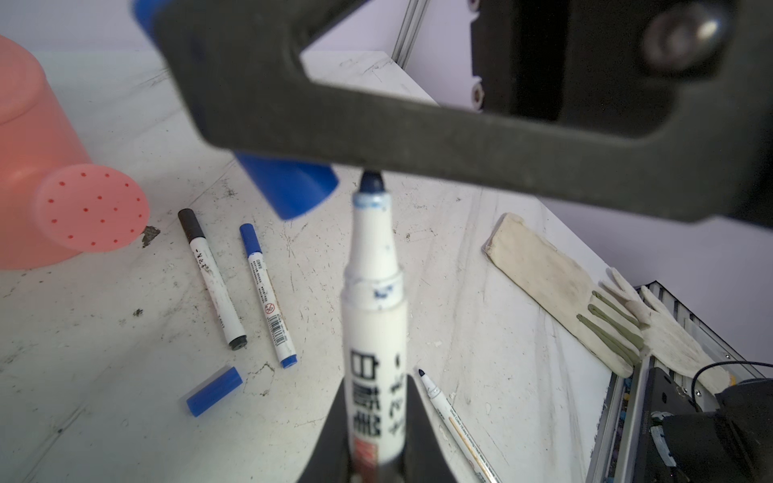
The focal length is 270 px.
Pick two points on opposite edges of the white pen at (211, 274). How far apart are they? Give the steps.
Actual size ≈ 13.8 cm
Endpoints: (186, 208), (240, 347)
Size in pixels = √((240 − 186)² + (347 − 208)²) = 149 px
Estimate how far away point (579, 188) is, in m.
0.040
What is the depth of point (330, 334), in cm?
25.9
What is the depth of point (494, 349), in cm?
31.4
